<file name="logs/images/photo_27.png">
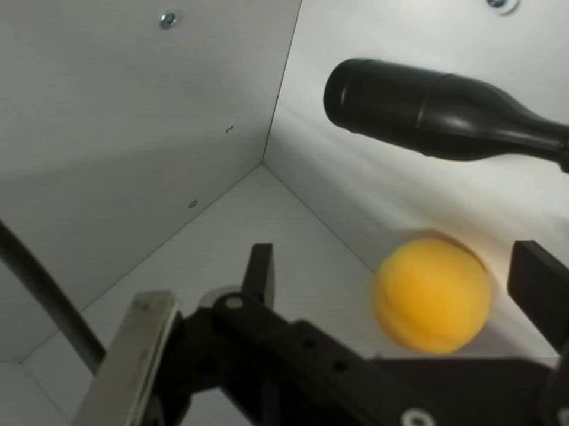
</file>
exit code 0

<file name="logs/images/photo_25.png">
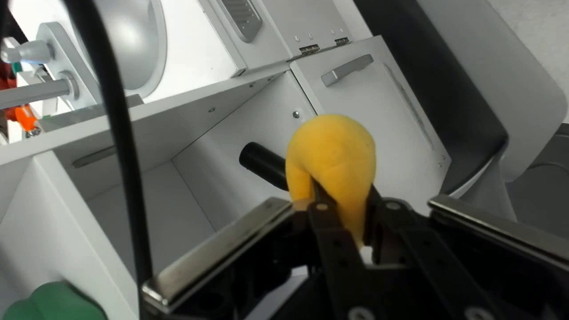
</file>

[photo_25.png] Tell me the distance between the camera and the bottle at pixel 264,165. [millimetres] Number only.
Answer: 387
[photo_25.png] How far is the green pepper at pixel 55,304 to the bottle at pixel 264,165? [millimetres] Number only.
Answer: 240
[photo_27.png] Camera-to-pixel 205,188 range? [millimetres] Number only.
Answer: 325
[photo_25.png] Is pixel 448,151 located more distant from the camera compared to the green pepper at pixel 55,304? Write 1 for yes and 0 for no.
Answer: 1
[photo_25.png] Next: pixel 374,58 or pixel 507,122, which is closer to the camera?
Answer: pixel 507,122
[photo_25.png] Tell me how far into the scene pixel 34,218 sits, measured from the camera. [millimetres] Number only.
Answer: 201
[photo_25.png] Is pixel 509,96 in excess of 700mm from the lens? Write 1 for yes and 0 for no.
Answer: 0
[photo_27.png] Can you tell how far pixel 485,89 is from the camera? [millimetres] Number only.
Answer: 168
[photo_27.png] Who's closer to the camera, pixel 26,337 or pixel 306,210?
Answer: pixel 26,337
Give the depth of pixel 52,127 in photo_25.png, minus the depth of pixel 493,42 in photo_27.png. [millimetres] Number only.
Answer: 36
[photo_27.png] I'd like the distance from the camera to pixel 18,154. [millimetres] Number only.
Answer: 158
